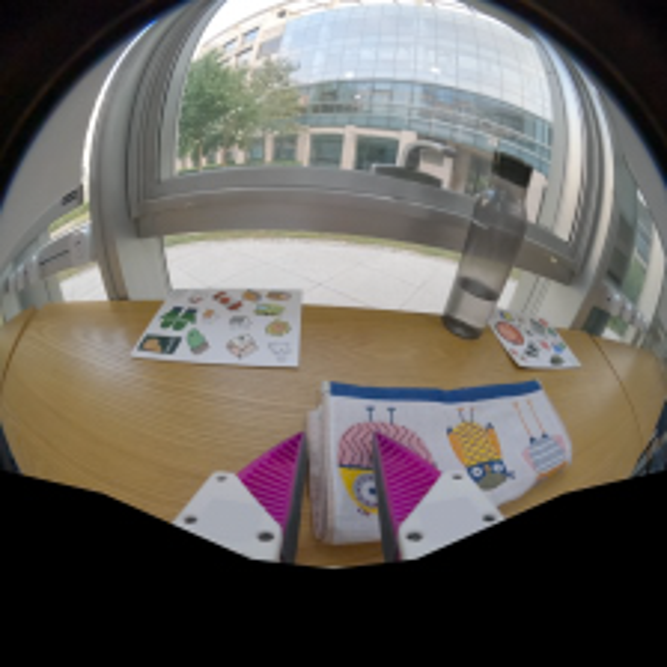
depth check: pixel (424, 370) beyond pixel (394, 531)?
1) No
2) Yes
2

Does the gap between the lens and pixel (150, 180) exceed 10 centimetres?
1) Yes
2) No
1

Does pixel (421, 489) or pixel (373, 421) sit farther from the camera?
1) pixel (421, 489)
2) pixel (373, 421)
2

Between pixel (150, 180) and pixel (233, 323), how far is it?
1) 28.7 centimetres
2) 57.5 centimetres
1

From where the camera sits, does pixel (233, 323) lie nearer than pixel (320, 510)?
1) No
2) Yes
1

